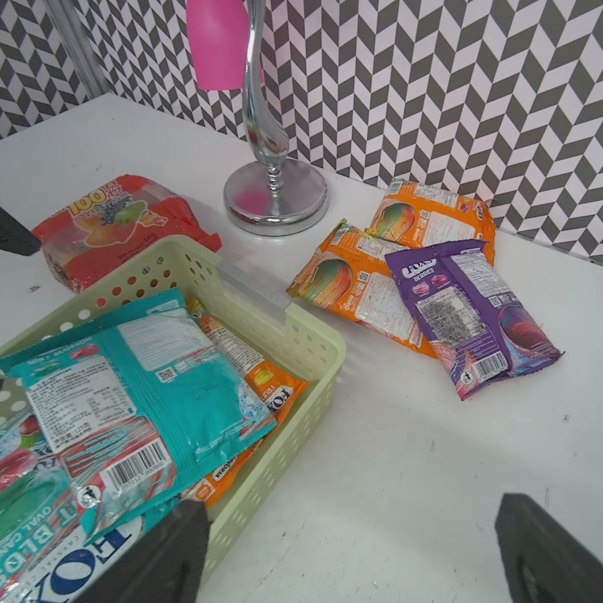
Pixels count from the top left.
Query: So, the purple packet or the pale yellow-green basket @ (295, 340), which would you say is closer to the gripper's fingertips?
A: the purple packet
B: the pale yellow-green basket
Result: B
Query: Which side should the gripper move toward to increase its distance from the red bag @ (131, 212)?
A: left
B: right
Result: B
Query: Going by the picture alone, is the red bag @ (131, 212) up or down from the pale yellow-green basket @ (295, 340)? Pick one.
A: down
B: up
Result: B
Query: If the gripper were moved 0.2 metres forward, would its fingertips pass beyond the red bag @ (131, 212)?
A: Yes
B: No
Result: B
